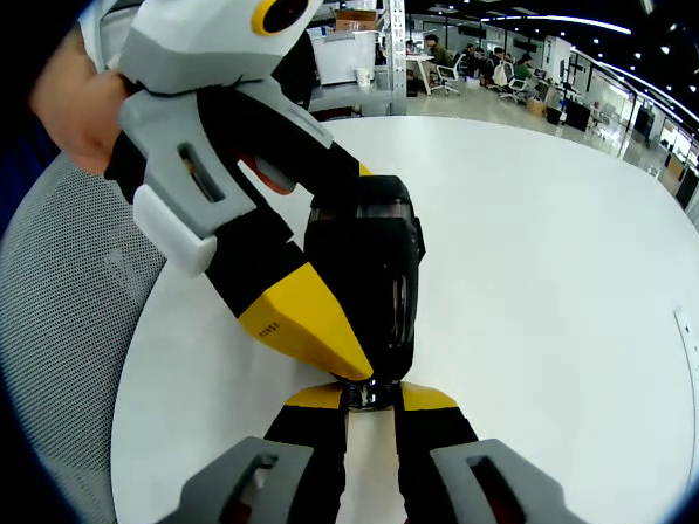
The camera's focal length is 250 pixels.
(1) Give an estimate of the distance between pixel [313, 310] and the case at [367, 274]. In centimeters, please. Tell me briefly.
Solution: My estimate is 2.5 cm.
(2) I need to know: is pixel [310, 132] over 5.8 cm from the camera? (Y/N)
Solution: Y.
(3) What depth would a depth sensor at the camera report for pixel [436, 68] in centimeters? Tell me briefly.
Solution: That's 310.4 cm.
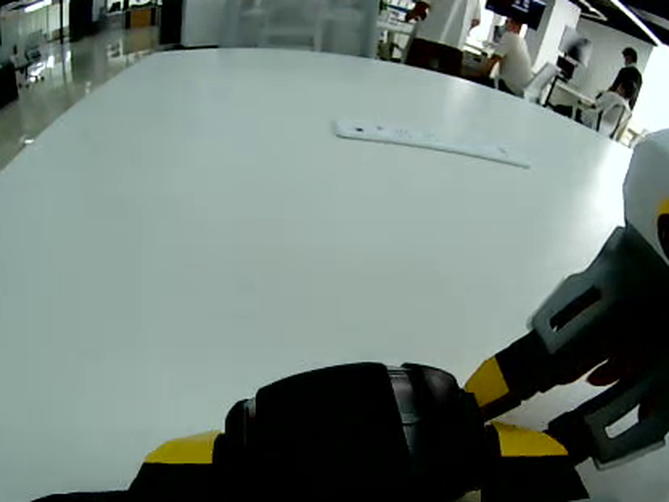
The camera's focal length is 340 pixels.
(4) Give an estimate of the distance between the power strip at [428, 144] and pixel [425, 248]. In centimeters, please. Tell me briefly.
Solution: My estimate is 20.8 cm.
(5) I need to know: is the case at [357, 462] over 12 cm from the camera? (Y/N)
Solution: N.
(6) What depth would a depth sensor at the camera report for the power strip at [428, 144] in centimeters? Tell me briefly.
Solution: That's 40.3 cm.
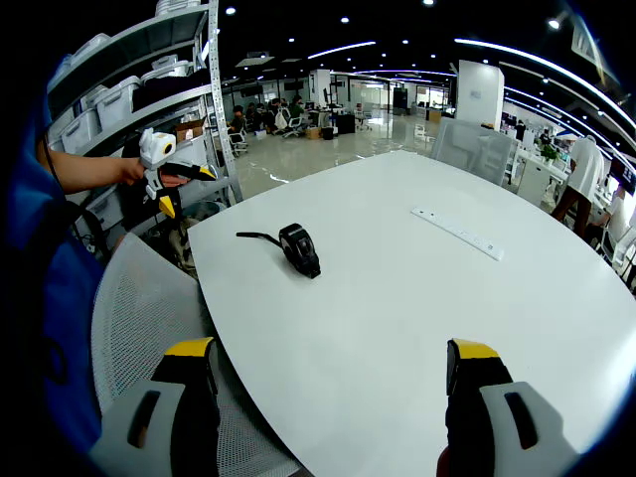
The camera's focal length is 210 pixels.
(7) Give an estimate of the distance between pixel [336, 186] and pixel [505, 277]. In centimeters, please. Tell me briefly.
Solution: My estimate is 60.4 cm.
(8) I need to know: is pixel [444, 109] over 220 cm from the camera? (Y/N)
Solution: Y.
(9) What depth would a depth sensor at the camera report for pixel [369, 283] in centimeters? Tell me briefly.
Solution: That's 39.3 cm.
